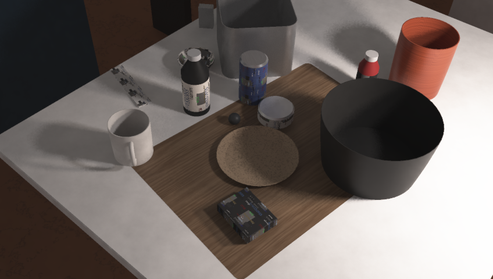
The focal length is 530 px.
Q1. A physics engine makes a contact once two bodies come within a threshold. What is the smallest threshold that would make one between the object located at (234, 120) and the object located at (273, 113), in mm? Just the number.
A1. 42

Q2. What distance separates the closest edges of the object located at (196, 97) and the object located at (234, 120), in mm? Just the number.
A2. 59

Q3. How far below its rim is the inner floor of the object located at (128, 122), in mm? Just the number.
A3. 87

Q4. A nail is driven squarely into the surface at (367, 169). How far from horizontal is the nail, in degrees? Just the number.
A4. 6

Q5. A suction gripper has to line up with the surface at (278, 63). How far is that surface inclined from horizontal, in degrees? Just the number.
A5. 90

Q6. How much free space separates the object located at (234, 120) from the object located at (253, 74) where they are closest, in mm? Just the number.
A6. 53

